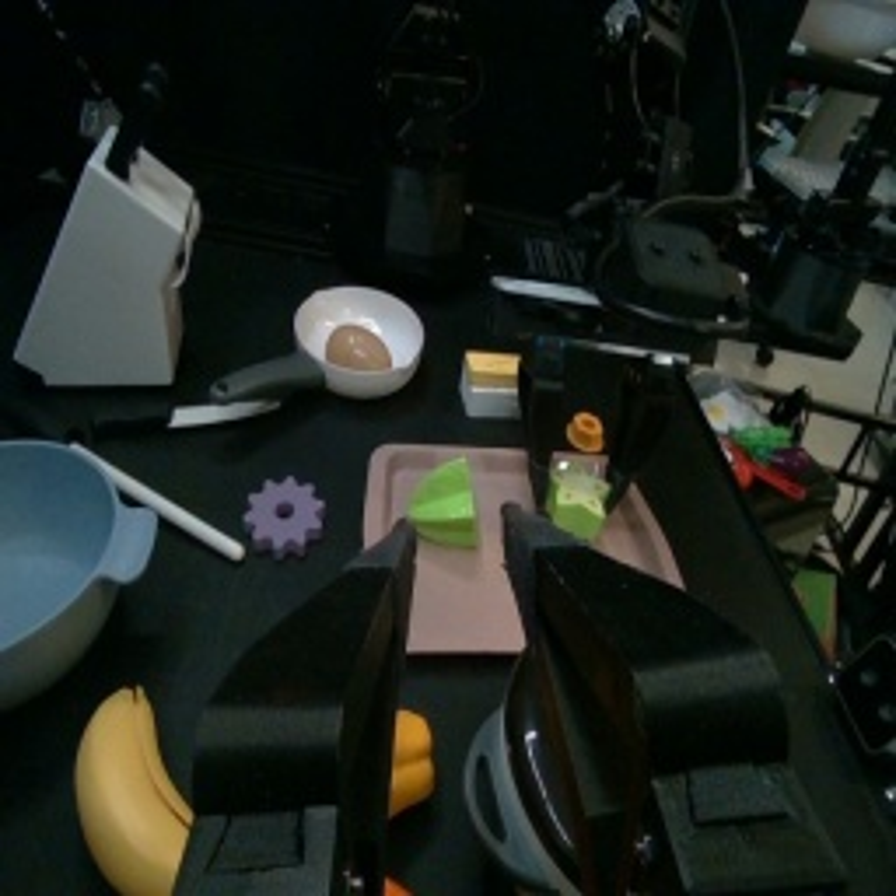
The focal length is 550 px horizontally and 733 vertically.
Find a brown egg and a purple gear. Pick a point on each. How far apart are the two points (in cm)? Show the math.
Brown egg: pixel (358, 341), depth: about 46.7 cm
Purple gear: pixel (281, 519), depth: about 36.6 cm
Gap across the image: about 11.0 cm
Depth gap = 46.7 - 36.6 = 10.1 cm
Straight-line distance = sqrt(gap across the image^2 + depth gap^2) = sqrt(11.0^2 + 10.1^2) = 14.9 cm
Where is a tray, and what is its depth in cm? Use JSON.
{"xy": [449, 596], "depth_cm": 35.8}
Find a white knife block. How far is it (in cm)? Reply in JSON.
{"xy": [106, 267], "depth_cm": 38.6}
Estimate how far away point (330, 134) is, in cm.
72.7
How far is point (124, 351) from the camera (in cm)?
41.5
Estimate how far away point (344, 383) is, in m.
0.454
